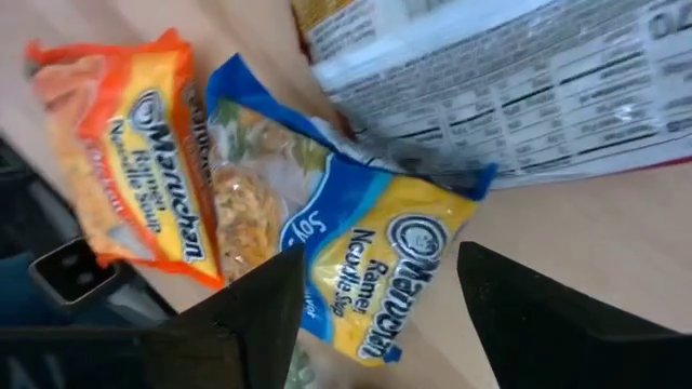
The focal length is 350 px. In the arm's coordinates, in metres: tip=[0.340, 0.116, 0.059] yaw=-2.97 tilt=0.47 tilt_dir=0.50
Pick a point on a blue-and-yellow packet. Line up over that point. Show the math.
Blue-and-yellow packet: pixel (368, 269)
Where the gripper would land: (392, 238)
Error right in the image ≈ -0.008 m
Error up in the image ≈ -0.015 m
Image right, in the arm's axes = (cos(yaw), sin(yaw)) = (cos(-2.97), sin(-2.97)) = (-0.985, -0.171)
Image up, in the arm's axes = (-sin(yaw), cos(yaw)) = (0.171, -0.985)
Move = error right · image right + error up · image up = -0.008 · (-0.985, -0.171) + (-0.015) · (0.171, -0.985) = (0.005, 0.016) m
Target = tip + move = (0.340, 0.116) + (0.005, 0.016) = (0.345, 0.132) m
Distance to move = √(0.005² + 0.016²) = 0.017 m
Already lined up (within 0.02 m)? 0.017 < 0.02, so yes
